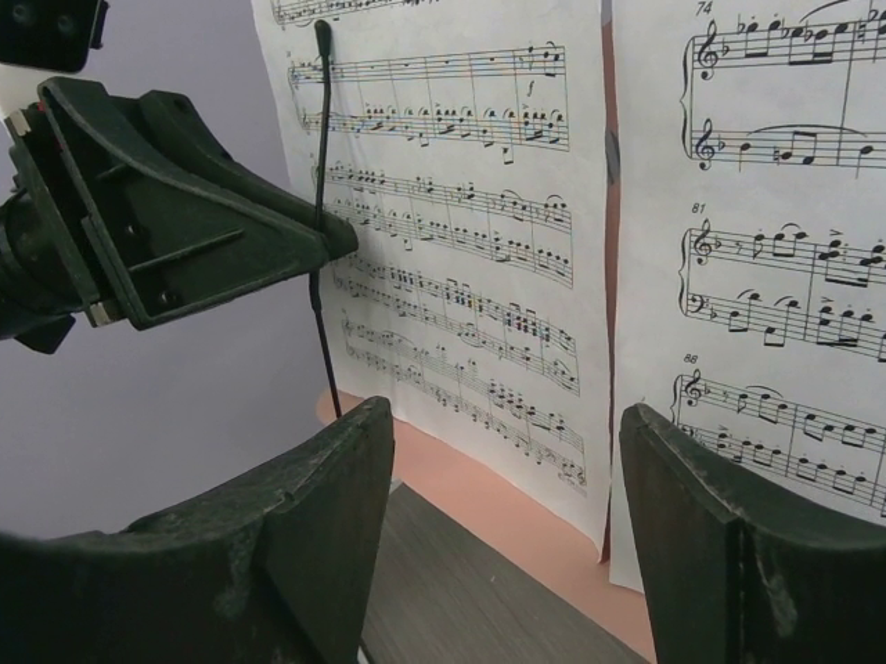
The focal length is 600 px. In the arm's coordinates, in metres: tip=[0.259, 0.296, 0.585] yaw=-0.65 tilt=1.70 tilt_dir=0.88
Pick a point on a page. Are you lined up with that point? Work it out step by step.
Page: at (864, 289)
Going straight down, the gripper lands at: (595, 588)
Offset right in the picture ≈ 0.087 m
Offset up in the picture ≈ 0.008 m
Picture right, in the arm's axes = (cos(yaw), sin(yaw)) = (cos(-0.65), sin(-0.65)) = (0.796, -0.605)
Picture up, in the arm's axes = (-sin(yaw), cos(yaw)) = (0.605, 0.796)
Move = offset right · picture right + offset up · picture up = 0.087 · (0.796, -0.605) + 0.008 · (0.605, 0.796) = (0.074, -0.046) m
Goal = tip + move = (0.259, 0.296) + (0.074, -0.046) = (0.333, 0.250) m
Distance to move = √(0.074² + (-0.046)²) = 0.087 m
Lined up (within 0.02 m)? 0.087 ≥ 0.02, so no
